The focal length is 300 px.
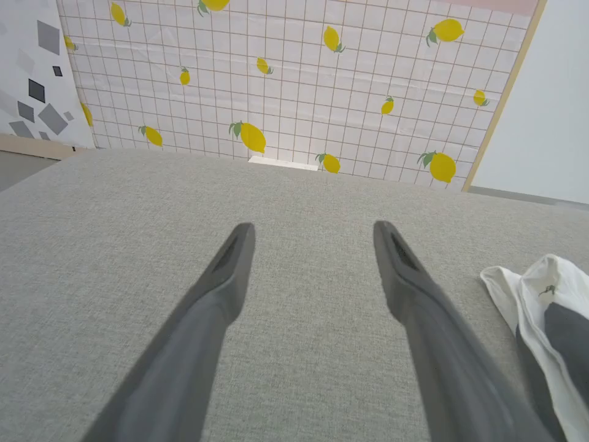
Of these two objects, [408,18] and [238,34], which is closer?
[408,18]

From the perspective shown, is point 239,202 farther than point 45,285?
Yes

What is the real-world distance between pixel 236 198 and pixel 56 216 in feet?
0.588

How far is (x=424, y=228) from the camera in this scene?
1.064 ft

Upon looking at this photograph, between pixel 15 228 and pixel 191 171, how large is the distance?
18.8 centimetres

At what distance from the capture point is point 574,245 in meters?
0.321

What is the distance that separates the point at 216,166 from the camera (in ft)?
1.371

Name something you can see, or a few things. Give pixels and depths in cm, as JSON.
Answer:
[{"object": "lemon-print panel", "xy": [291, 79], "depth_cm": 80.6}]

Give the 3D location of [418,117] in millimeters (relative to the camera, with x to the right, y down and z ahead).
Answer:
(336, -281, 802)

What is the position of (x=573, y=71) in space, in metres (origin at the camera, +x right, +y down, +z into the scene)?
(0.812, -0.435, 0.816)

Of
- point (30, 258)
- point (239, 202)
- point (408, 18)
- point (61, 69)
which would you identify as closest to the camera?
point (30, 258)

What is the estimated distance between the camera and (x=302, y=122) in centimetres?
86.6

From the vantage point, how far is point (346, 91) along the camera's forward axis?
31.43 inches

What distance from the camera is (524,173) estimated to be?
1003mm

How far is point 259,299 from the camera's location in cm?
23.4

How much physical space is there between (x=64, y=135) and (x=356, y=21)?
3.292 ft

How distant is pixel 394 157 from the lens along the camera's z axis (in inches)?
34.47

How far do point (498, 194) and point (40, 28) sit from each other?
1.537m
